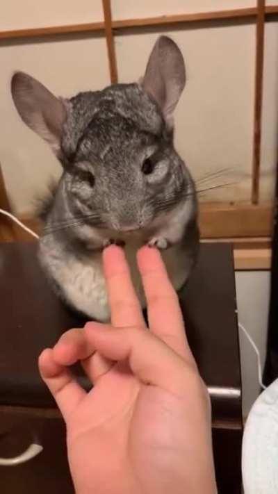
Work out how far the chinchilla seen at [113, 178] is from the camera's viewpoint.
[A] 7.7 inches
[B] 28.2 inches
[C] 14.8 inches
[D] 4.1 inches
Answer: [B]
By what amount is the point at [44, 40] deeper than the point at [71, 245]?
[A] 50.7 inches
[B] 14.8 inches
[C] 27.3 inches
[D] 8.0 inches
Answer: [D]
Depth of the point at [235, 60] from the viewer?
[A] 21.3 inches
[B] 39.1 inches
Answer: [B]
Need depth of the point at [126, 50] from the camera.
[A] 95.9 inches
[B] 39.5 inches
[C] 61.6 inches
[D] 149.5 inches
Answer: [B]
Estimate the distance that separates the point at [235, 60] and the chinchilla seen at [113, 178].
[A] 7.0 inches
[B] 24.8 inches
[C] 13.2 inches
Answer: [C]
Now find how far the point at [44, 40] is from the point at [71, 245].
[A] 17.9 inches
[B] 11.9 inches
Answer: [B]
